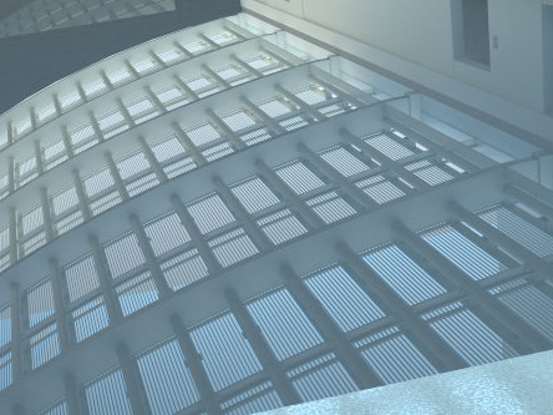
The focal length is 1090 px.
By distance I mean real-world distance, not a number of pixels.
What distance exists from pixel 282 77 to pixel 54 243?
3936 mm

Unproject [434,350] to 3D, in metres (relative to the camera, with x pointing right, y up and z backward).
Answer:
(0.54, -0.49, -3.72)

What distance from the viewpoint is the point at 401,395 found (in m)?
3.42

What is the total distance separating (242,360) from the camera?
3.83m

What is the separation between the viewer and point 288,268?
4.68 meters

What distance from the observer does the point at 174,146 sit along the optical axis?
23.4 ft

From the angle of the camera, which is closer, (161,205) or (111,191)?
(161,205)

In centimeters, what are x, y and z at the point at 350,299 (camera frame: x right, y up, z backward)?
(29, -36, -426)

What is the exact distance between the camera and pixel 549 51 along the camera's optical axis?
28.2 feet

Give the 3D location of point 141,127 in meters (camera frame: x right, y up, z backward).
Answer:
(-0.97, 0.56, -7.83)

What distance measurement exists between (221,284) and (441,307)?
39.2 inches

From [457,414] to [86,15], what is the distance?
13038 millimetres

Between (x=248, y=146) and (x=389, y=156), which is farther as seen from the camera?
(x=248, y=146)

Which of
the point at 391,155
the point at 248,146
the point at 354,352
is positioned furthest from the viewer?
the point at 248,146

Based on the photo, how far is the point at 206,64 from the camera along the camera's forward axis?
33.3 ft

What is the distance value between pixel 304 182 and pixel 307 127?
1299mm

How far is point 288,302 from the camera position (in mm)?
4311

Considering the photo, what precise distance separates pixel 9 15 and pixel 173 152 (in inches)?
425

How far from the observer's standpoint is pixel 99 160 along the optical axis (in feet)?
23.1

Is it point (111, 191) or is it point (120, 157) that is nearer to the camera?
point (111, 191)

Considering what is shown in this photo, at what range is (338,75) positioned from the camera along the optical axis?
8.79 meters

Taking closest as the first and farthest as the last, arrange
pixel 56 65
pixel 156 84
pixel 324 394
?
pixel 324 394 < pixel 156 84 < pixel 56 65

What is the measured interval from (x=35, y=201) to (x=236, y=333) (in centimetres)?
257
